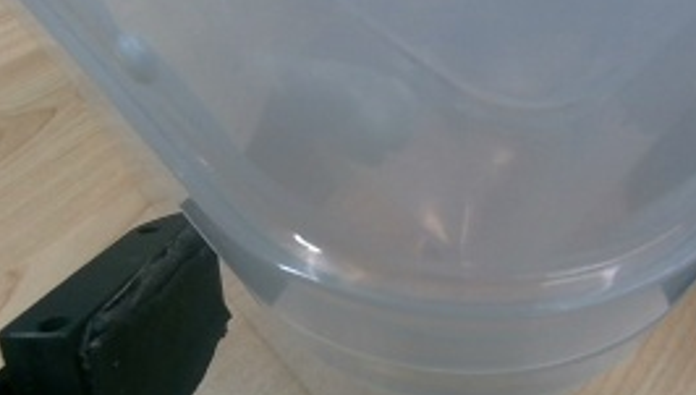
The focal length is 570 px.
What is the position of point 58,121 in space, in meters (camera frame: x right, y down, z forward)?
(-0.111, -0.029, 0.240)

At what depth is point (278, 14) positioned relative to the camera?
0.253 meters

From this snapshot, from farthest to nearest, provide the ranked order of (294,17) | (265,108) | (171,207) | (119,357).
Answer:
(294,17) > (265,108) > (171,207) > (119,357)

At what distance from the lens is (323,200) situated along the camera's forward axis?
0.202 meters

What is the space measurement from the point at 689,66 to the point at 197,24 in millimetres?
202

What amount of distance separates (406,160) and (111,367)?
0.152m

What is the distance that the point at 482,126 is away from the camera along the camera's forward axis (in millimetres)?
215

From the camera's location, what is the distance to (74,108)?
24.4 cm

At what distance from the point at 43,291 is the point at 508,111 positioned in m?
0.173

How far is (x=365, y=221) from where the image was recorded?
0.195 meters

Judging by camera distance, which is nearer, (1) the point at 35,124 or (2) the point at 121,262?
(2) the point at 121,262

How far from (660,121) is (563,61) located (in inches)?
1.84

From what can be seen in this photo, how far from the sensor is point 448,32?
242 millimetres

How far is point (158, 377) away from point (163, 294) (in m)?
0.011

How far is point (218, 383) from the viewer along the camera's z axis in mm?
165

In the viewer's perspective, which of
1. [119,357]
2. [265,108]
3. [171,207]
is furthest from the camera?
[265,108]

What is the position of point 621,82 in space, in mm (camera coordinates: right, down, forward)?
(109, -46, 218)

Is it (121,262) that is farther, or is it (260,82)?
(260,82)

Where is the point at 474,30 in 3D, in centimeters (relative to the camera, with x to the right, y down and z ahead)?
(5.4, -7.1, 24.1)

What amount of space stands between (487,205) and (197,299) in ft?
0.414

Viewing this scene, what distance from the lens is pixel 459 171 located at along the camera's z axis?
205 millimetres

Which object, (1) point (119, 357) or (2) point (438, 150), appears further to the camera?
(2) point (438, 150)

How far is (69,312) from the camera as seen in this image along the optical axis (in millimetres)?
72
